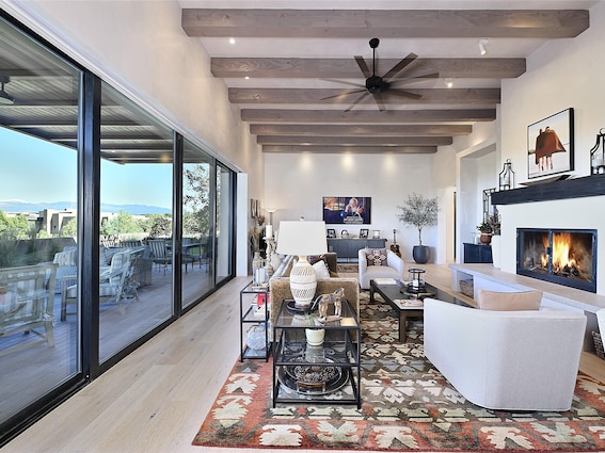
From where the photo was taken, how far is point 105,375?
2675 mm

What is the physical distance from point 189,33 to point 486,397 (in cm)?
457

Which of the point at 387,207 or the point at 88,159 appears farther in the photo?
the point at 387,207

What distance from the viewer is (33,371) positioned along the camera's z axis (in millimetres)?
2160

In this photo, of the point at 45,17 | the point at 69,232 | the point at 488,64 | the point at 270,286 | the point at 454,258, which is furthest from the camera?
the point at 454,258

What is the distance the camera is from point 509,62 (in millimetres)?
4647

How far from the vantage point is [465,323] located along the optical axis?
7.22 feet

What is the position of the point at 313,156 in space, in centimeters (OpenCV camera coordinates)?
(35, -224, 1013)

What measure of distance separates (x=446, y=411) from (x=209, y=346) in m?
2.24

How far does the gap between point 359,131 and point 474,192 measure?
11.9 feet

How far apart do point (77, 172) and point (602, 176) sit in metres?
4.86

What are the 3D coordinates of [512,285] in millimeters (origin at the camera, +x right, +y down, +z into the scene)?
(2835, 790, 4253)

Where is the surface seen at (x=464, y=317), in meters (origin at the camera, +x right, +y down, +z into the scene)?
(1.13, 0.63, 2.21)

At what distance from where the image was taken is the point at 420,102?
596 centimetres

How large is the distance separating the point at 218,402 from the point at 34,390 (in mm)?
1200

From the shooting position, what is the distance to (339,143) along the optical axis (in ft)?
28.2

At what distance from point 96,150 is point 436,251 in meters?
9.35

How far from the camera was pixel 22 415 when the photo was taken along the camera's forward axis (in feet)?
6.61

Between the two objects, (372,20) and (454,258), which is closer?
(372,20)

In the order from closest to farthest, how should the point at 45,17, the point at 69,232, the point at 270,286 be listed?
the point at 45,17, the point at 69,232, the point at 270,286

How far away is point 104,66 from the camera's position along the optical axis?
2.45 m

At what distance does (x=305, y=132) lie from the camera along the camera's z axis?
7.65 meters
